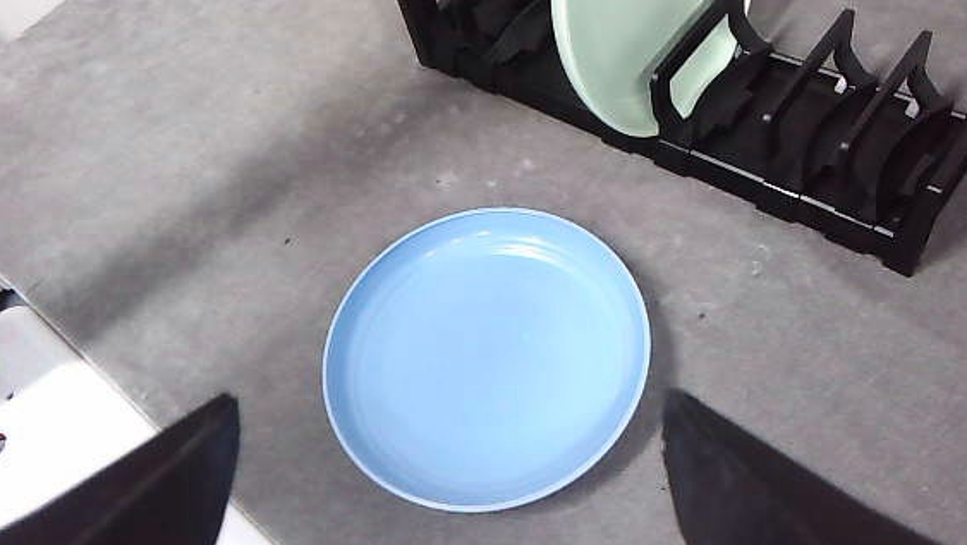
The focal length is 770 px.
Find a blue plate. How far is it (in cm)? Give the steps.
Pixel: (488, 346)
Opposite edges: (325, 360), (648, 360)
Apparent size = 648 - 325 = 323 px
Real size: about 19.4 cm
Distance from the camera = focal length * real size / apparent size = 770 * 19.4 / 323 = 46.2 cm
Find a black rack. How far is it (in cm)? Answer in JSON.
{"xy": [880, 165], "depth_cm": 46.7}
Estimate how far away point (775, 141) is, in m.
0.470
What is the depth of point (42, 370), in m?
0.567
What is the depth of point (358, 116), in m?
0.641
